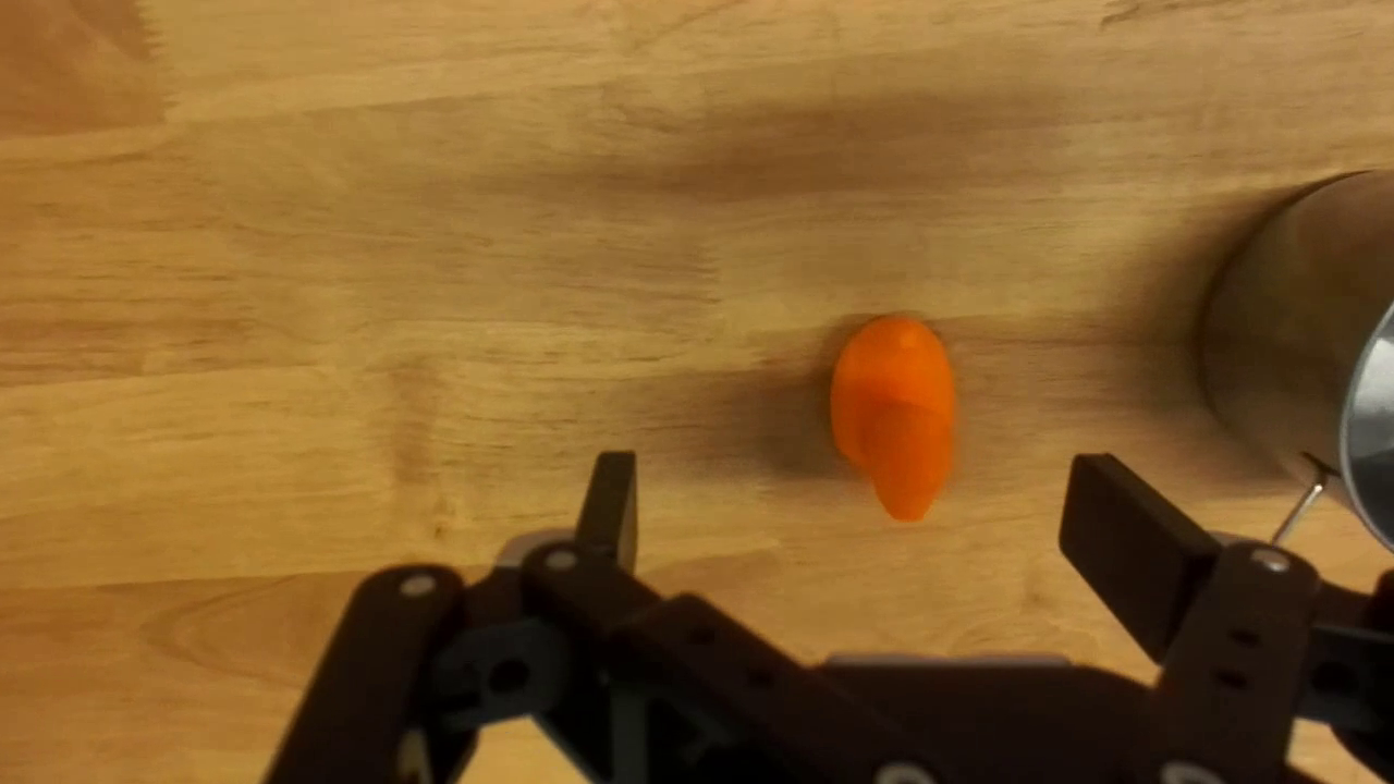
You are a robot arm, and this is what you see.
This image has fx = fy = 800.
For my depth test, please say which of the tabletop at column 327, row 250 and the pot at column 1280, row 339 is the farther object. The tabletop.
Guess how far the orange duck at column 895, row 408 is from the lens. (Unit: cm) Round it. 22cm.
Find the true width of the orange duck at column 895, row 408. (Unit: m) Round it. 0.04m.
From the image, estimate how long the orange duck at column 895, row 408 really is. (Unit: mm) 59mm.
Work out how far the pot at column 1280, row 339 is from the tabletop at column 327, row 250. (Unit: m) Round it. 0.27m.
